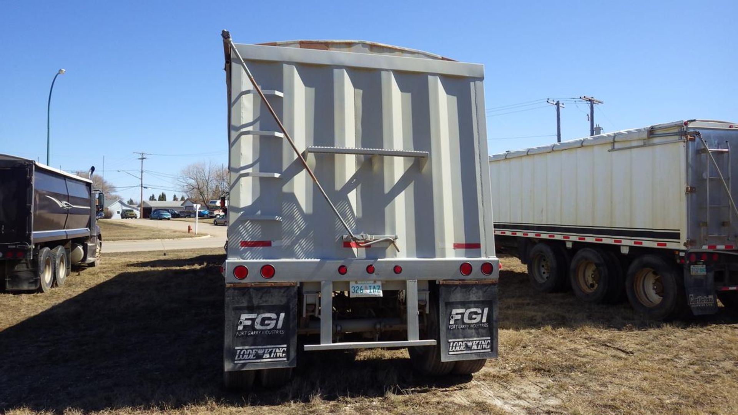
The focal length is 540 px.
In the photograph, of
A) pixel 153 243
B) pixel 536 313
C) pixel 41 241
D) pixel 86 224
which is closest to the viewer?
pixel 536 313

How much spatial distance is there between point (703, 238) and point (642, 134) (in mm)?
1910

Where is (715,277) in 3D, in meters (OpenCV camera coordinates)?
(5.35, 1.08, 8.34)

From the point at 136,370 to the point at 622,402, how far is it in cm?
493

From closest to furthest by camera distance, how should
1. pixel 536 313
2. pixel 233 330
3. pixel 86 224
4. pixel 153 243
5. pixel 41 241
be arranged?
pixel 233 330 < pixel 536 313 < pixel 41 241 < pixel 86 224 < pixel 153 243

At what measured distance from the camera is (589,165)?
10117 mm

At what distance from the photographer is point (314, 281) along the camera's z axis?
4785mm

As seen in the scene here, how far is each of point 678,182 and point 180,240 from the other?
1066 inches

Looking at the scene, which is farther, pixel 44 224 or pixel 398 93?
pixel 44 224

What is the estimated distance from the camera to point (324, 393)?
5.05 m

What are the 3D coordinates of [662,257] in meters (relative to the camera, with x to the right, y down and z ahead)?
(4.66, 0.79, 8.57)

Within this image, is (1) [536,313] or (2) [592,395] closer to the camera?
(2) [592,395]

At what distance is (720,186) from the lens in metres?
8.25

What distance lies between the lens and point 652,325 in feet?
26.7

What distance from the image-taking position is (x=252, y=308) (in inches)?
183

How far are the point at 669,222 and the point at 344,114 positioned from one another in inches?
235

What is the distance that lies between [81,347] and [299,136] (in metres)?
4.45

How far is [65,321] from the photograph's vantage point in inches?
339

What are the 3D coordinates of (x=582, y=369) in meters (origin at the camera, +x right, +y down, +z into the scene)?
(2.35, 1.78, 5.93)

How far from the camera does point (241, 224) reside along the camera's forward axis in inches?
183

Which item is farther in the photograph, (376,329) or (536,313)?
(536,313)

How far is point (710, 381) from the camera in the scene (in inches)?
218

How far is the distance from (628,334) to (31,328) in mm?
8736
